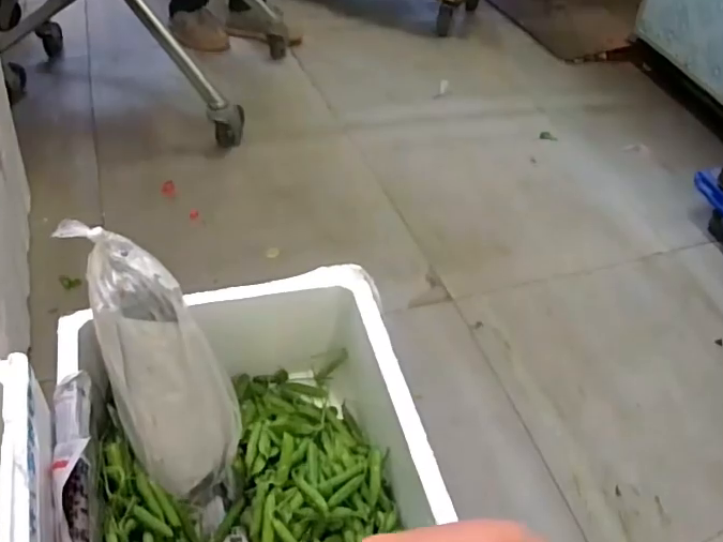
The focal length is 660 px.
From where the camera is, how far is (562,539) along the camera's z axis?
0.876 m

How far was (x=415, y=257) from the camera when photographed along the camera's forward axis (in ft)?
4.156

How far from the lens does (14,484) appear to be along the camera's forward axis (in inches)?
21.32

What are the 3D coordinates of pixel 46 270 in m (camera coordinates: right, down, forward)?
(-0.591, -0.005, 1.137)

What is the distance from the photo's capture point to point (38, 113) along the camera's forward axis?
5.038 feet

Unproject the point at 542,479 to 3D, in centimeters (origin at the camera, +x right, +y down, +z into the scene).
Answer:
(28.7, 31.9, 96.2)

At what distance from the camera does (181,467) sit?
785 millimetres

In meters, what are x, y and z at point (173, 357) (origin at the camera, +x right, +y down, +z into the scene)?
(-0.226, 0.104, 0.764)

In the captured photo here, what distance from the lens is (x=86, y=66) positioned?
5.725 ft

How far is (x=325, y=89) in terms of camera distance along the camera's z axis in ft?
5.552

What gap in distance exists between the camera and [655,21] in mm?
1924

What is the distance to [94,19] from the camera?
6.459 ft
